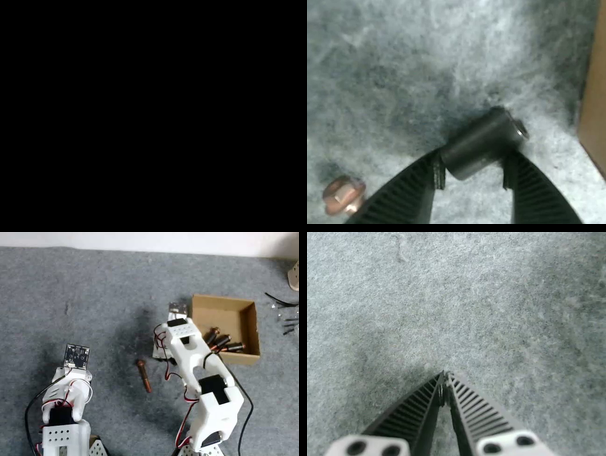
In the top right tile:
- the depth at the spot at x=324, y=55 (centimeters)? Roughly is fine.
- 12 cm.
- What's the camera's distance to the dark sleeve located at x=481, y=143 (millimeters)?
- 117 mm.
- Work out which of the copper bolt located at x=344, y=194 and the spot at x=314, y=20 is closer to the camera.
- The spot at x=314, y=20.
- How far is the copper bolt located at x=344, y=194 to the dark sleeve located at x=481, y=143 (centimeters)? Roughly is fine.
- 8 cm.
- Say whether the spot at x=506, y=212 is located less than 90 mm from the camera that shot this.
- No.
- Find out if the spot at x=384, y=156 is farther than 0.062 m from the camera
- Yes.
